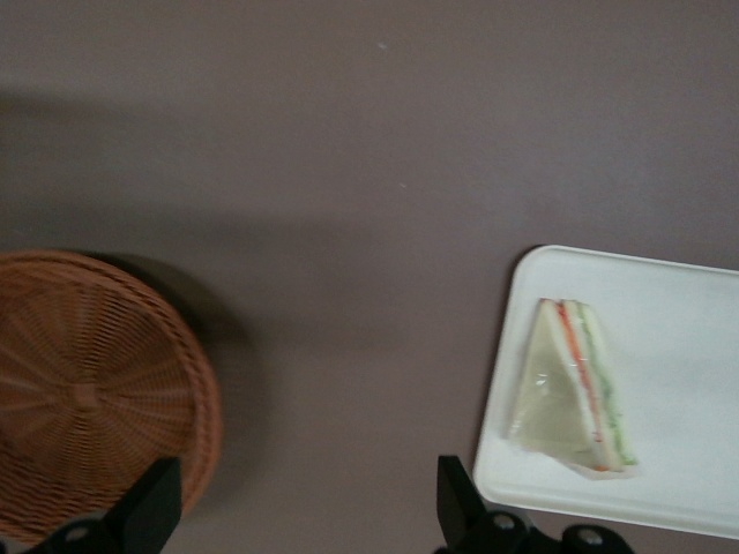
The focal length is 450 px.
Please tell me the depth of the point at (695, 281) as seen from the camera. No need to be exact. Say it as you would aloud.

Forty-one centimetres.

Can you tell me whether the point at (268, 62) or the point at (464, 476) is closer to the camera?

The point at (464, 476).

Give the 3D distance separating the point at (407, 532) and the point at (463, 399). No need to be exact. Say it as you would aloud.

Sixteen centimetres.

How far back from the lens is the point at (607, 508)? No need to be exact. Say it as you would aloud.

Forty-five centimetres.

